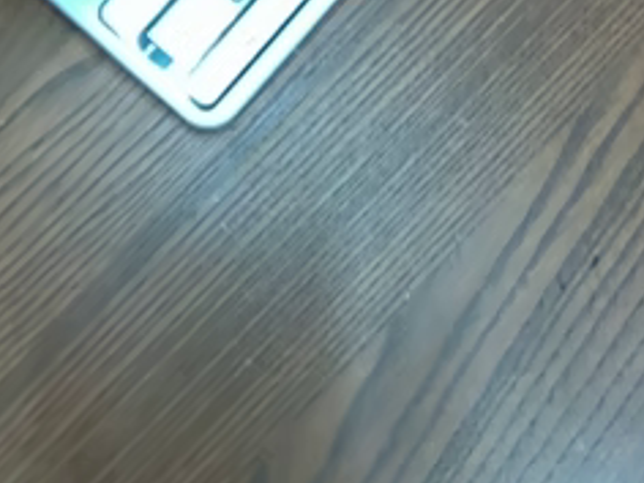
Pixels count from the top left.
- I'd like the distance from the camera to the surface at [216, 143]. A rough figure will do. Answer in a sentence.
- The z-distance from the camera to the surface at [216, 143] is 33 centimetres.
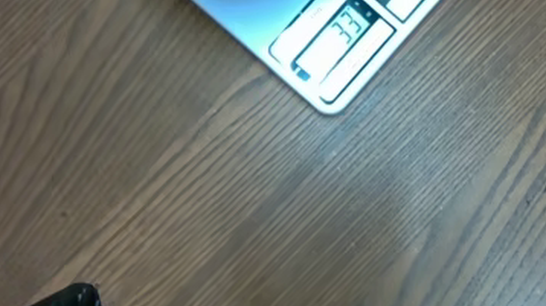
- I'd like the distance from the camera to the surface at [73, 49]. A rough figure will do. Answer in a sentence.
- The z-distance from the camera to the surface at [73, 49] is 37 centimetres.
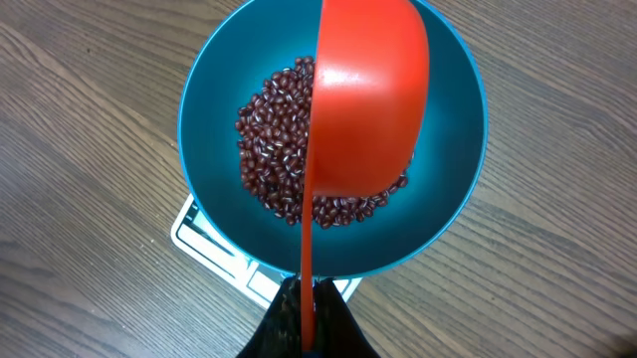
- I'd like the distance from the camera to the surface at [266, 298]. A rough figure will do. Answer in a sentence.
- The z-distance from the camera to the surface at [266, 298] is 26 centimetres.
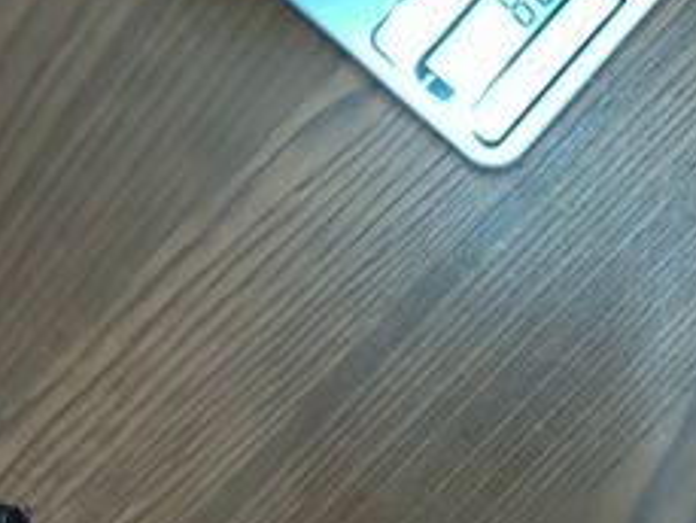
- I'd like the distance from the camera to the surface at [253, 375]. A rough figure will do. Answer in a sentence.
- The z-distance from the camera to the surface at [253, 375] is 35 centimetres.
